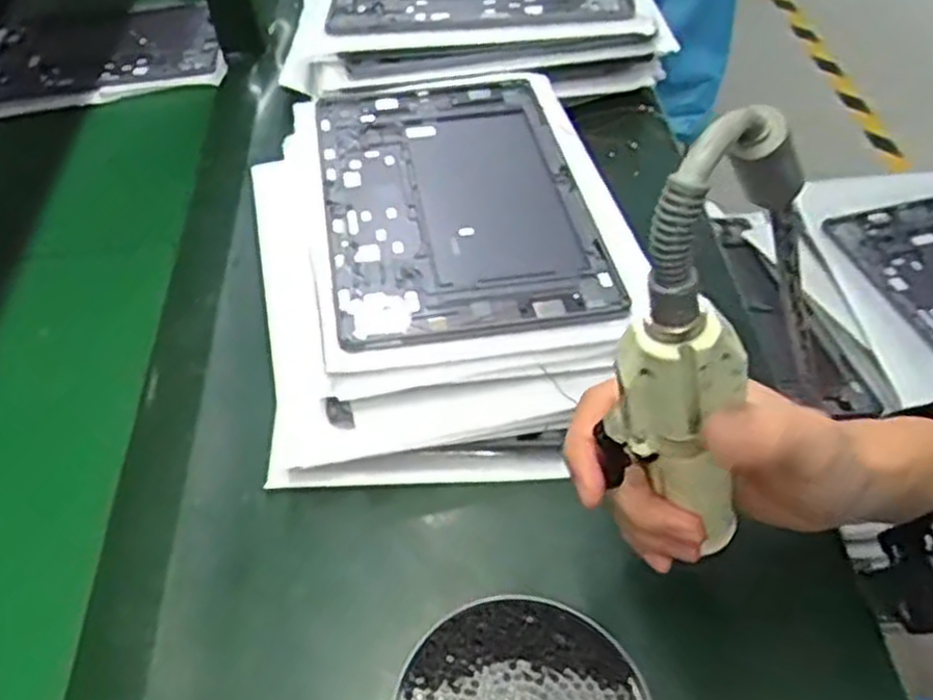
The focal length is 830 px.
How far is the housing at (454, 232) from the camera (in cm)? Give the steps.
Edges: (335, 324), (626, 292)
Actual size ~ 19.9 cm
Size in pixels = sqrt((626 - 335)**2 + (324 - 292)**2) = 293 px
Distance = focal length * actual size / size in pixels = 830 * 19.9 / 293 = 56.4 cm
